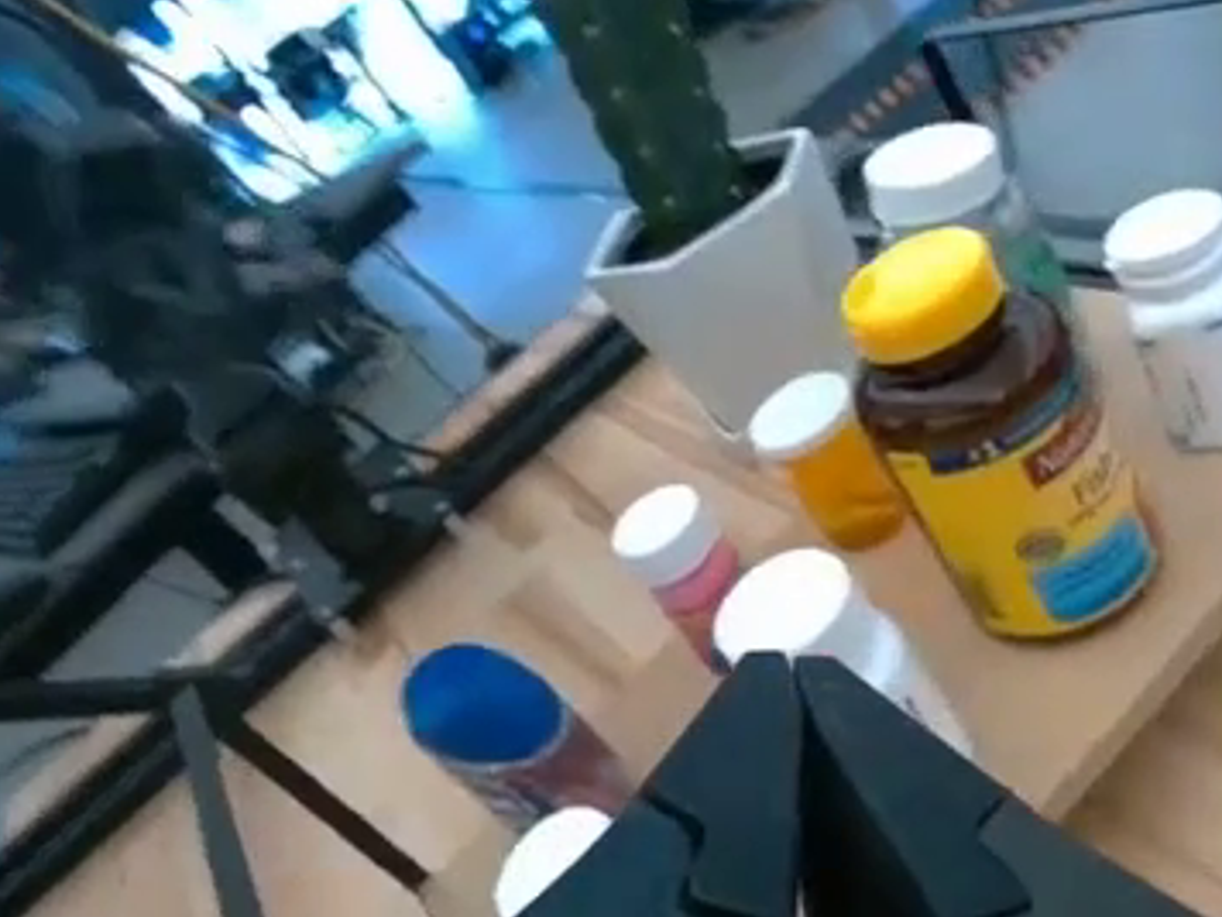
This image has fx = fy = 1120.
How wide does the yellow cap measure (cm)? 4.6 cm.
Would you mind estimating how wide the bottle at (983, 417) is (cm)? 6.9 cm.
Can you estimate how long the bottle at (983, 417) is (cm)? 14.2 cm.
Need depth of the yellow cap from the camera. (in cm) 32.9 cm.
